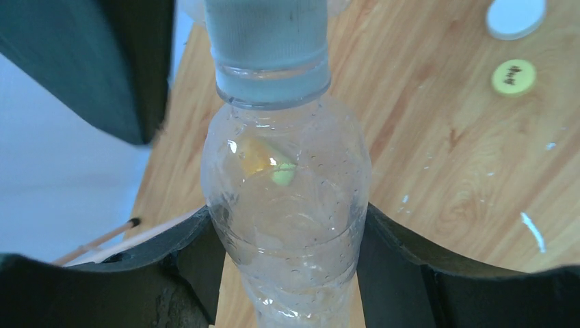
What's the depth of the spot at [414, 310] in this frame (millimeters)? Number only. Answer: 76
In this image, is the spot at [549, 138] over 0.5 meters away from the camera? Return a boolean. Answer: False
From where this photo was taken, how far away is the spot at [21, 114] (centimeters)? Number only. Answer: 46.9
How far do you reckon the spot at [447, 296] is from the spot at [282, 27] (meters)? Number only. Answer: 0.065
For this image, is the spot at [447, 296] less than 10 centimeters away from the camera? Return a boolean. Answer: True
